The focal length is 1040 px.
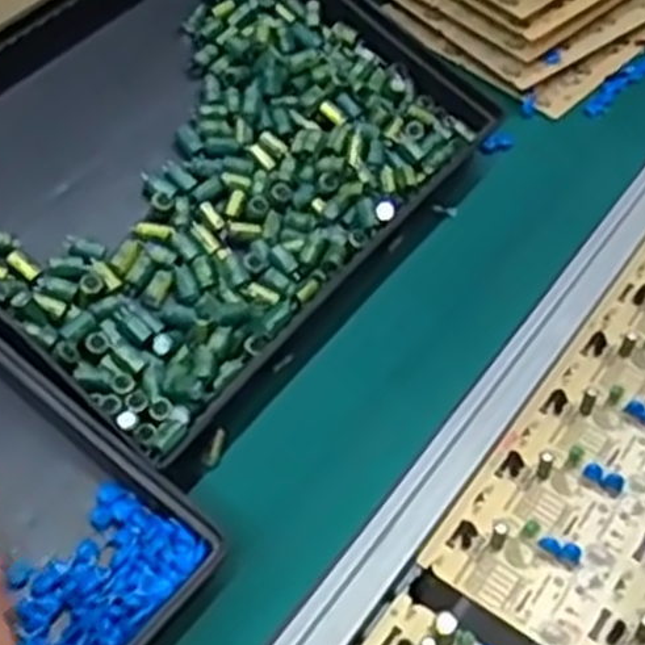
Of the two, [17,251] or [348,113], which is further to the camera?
[348,113]

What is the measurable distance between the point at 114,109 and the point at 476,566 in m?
0.236

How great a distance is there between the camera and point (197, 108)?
44.0 cm

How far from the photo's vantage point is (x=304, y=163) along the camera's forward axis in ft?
1.438

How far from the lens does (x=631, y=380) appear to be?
1.360ft

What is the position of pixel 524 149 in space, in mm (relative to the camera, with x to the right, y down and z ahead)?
(96, -82, 488)

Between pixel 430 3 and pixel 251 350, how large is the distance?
0.743 ft

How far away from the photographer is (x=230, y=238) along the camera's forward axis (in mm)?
418

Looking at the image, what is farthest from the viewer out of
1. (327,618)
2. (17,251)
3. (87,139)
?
(87,139)

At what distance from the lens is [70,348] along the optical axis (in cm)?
36.7

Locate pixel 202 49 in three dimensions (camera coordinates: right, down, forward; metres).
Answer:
(-0.053, -0.120, 0.453)

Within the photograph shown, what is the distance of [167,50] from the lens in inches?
17.90

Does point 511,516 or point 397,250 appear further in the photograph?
point 397,250

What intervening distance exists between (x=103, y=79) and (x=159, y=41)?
32 mm

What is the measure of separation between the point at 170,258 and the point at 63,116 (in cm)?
8.3

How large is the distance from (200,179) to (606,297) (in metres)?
0.181

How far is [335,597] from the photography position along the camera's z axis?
0.349 m

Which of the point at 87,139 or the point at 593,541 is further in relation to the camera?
the point at 87,139

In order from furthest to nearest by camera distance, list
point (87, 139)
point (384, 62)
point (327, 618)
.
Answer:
1. point (384, 62)
2. point (87, 139)
3. point (327, 618)

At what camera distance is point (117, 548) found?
0.345m

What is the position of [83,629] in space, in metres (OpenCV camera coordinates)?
(-0.073, 0.094, 0.326)

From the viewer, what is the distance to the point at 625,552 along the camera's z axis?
1.215 feet

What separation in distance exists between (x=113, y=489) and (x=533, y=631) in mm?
148
